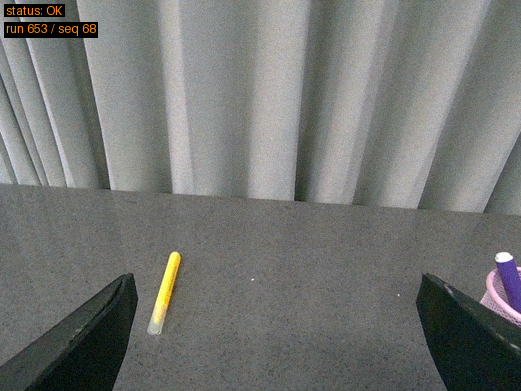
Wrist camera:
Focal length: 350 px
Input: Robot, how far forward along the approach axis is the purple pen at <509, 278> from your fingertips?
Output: Still 0.182 metres.
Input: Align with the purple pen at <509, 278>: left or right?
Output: Going by the photo, right.
